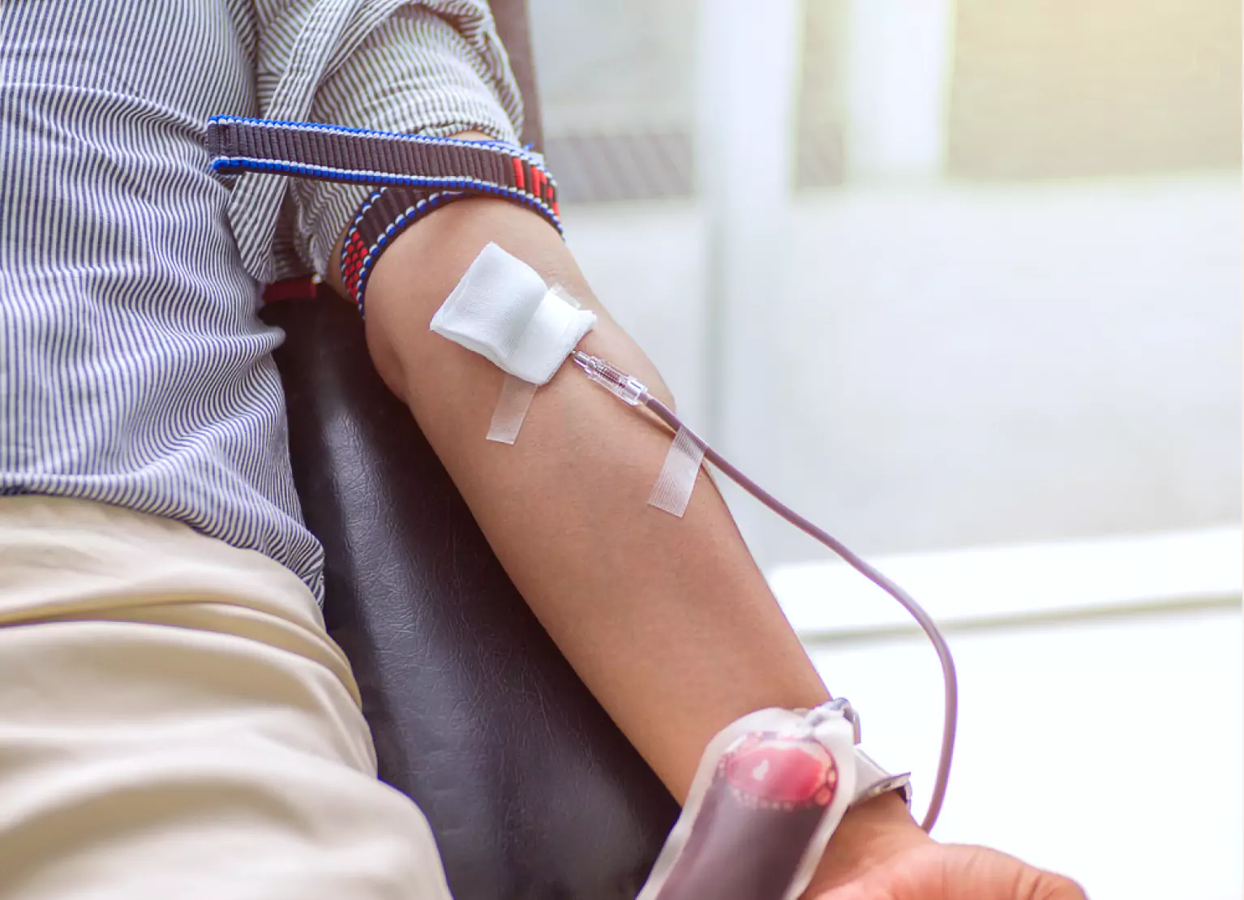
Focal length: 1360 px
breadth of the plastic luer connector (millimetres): 9
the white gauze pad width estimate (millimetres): 36
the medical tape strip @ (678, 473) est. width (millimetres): 13
